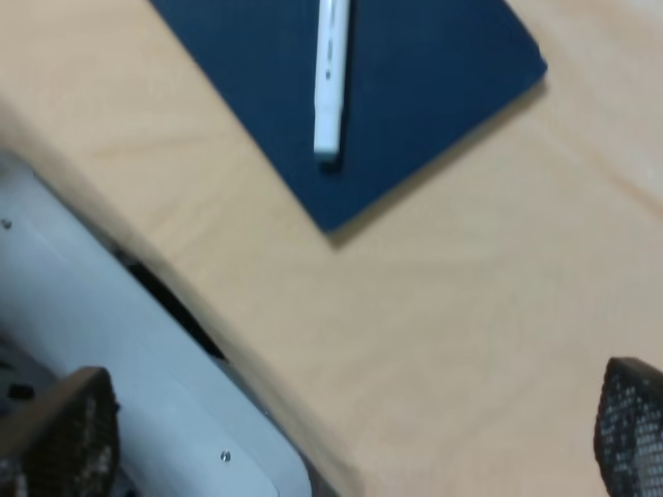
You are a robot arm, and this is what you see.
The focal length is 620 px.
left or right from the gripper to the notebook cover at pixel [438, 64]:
right
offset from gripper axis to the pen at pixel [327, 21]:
0.004 m to the left and 0.060 m up
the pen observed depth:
0.339 m
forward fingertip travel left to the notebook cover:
0.260 m
